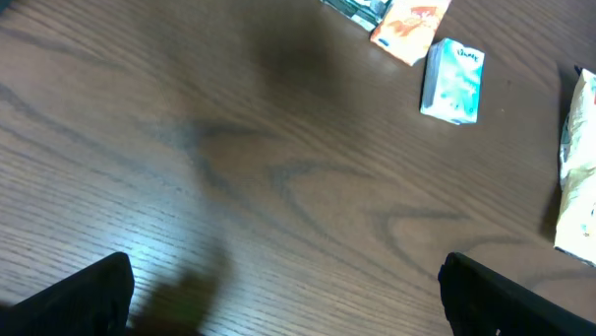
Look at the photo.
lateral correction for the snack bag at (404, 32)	11.5cm to the right
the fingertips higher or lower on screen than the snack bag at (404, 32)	lower
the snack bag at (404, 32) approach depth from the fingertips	25.3cm
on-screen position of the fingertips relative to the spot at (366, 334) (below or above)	above
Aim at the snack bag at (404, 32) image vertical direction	up
